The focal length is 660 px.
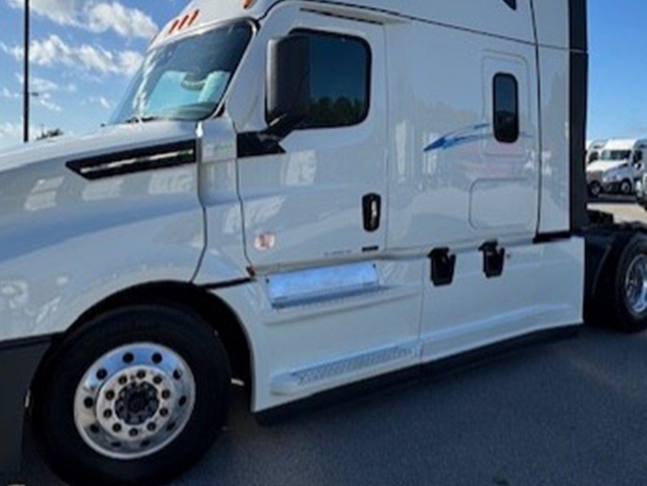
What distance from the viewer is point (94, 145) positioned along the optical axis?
3.43m

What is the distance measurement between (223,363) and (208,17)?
2.12 m

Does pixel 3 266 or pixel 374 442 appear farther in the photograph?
pixel 374 442

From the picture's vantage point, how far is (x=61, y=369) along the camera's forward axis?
329 centimetres

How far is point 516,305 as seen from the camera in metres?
5.17

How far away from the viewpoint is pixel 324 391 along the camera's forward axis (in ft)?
13.3

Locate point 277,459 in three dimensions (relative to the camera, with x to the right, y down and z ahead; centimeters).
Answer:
(-25, 119, 385)

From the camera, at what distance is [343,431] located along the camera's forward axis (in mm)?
4200

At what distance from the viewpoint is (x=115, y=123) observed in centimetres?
422

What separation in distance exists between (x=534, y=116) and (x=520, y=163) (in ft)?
1.36

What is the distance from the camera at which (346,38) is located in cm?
396

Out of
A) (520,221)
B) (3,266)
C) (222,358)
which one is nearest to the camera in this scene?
(3,266)

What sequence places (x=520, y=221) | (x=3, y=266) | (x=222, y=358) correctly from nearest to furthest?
(x=3, y=266)
(x=222, y=358)
(x=520, y=221)

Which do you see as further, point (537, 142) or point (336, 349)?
point (537, 142)

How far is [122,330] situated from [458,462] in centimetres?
194

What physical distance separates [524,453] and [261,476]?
4.83ft

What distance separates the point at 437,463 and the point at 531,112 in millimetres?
2802

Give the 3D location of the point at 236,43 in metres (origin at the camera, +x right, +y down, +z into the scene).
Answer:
(-0.50, -1.15, 3.70)

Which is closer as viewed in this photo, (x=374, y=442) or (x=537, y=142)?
(x=374, y=442)

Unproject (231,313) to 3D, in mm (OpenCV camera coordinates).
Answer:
(-500, 377, 3723)

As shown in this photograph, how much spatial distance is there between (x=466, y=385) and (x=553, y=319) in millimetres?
1075

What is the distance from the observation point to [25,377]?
10.5 feet

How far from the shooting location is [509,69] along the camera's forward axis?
4.88 meters
